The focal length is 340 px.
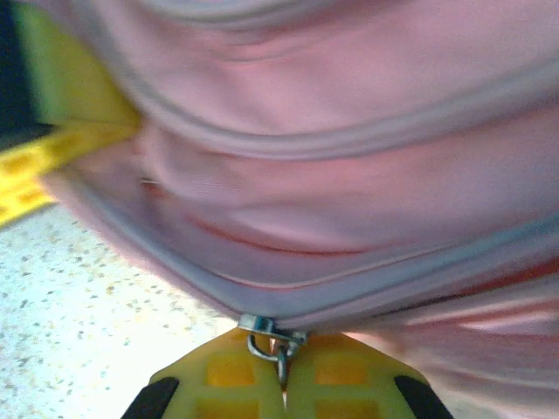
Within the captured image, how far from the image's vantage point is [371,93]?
3.85 inches

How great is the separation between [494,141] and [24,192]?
0.420 ft

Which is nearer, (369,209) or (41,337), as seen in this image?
(369,209)

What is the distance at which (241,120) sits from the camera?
0.106 m

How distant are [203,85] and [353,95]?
4.7cm

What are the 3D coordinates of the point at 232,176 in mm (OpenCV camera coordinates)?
(-15, -11, 107)

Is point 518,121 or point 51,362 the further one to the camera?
point 51,362

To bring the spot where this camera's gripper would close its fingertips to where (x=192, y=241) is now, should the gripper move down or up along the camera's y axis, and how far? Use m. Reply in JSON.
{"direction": "up", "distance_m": 0.026}

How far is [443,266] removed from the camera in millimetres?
88

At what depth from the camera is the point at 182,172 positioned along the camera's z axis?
109 mm

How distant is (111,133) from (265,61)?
0.052 m

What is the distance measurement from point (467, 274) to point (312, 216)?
0.044 m

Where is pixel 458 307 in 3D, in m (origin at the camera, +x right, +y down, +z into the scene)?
(0.048, 0.026, 0.093)

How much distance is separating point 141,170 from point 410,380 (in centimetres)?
9.7

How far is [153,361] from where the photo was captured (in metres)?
0.149

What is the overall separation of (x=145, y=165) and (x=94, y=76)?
3.0cm

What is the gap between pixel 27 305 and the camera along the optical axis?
16.4 cm

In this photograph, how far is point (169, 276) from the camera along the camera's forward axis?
0.100m

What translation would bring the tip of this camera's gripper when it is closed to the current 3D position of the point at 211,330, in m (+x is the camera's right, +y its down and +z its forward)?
(-0.031, 0.016, 0.054)

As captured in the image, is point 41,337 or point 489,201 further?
point 41,337

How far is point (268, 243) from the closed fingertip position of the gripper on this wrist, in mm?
27

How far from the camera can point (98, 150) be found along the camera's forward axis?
10.6cm

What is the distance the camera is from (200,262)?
0.329 ft

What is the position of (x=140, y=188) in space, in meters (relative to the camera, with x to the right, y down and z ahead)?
(-0.045, -0.008, 0.110)

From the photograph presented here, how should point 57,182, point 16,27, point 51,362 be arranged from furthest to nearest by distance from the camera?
point 51,362 > point 57,182 > point 16,27

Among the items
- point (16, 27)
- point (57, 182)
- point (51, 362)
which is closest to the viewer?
point (16, 27)

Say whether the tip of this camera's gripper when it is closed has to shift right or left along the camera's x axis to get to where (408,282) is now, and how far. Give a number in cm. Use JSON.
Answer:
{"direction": "right", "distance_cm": 3.2}
